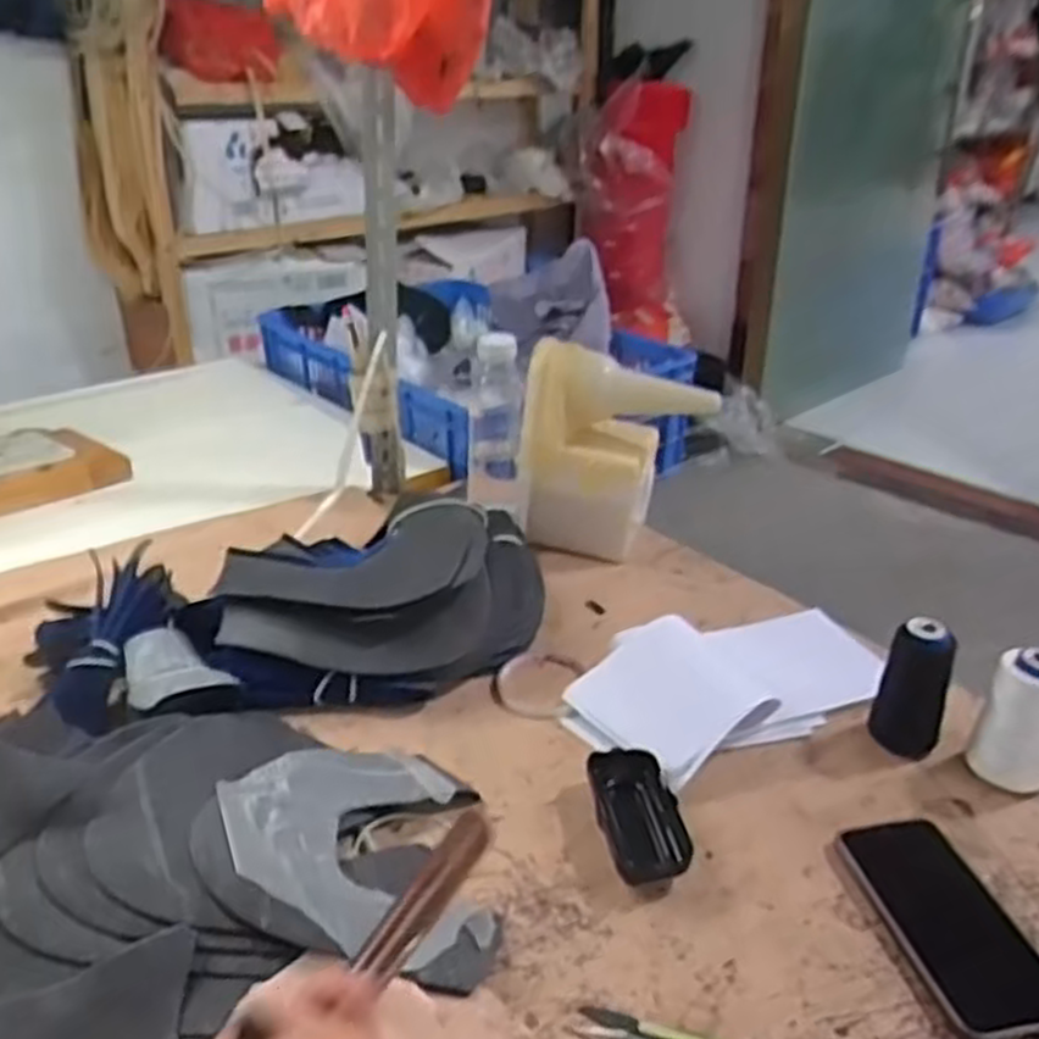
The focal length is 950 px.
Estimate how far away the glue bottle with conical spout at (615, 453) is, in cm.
96.8
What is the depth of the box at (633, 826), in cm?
65.8
